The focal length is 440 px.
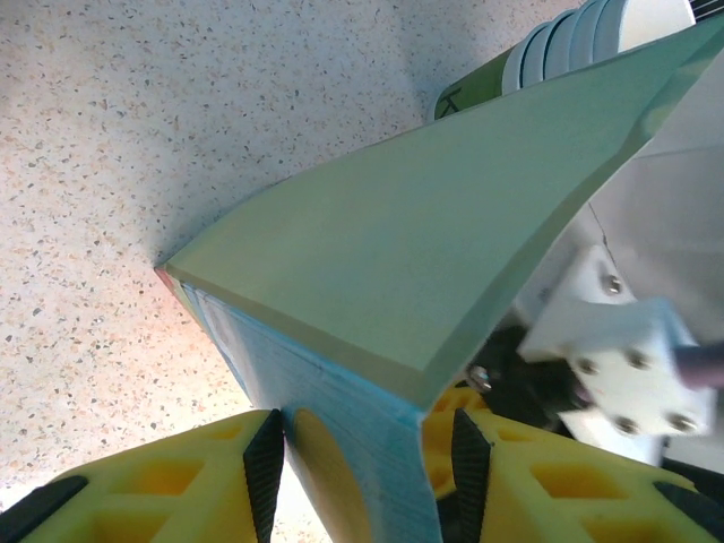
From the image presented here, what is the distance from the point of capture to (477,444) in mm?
76

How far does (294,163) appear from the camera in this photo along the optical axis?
12.58 inches

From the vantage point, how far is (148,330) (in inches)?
10.85

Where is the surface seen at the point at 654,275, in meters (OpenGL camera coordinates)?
(0.097, -0.002, -0.145)

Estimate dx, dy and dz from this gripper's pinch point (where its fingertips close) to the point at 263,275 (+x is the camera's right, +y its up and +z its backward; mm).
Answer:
(-28, 33, -26)

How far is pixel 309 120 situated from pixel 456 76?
0.508 feet

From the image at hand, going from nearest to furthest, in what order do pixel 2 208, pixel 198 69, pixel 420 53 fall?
pixel 2 208 < pixel 198 69 < pixel 420 53

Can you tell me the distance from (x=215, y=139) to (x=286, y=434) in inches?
9.40

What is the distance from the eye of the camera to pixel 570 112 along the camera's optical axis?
0.305 ft

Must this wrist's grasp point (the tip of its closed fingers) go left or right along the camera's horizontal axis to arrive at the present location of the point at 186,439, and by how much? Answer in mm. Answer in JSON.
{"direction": "left", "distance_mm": 31}

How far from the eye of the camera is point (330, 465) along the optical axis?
83 mm

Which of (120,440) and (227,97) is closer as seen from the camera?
(120,440)

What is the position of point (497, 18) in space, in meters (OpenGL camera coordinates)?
(0.129, 0.240, -0.416)

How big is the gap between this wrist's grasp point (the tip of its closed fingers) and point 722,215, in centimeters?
11.0

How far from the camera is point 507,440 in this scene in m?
0.07

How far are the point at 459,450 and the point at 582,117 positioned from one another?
0.233 feet

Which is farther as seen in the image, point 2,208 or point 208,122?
point 208,122

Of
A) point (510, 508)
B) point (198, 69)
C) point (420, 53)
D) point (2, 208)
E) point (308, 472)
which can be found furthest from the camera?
point (420, 53)

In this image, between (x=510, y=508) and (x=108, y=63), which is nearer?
(x=510, y=508)

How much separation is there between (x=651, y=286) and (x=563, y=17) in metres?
0.20

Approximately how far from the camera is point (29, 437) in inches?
9.72

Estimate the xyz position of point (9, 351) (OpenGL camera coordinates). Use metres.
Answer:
(-0.195, -0.044, -0.241)

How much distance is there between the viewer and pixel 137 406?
27.4 centimetres

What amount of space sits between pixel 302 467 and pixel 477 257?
0.07m

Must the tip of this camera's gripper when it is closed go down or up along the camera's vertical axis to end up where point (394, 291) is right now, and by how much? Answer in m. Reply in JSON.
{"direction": "up", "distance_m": 0.031}

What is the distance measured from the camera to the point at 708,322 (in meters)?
0.14
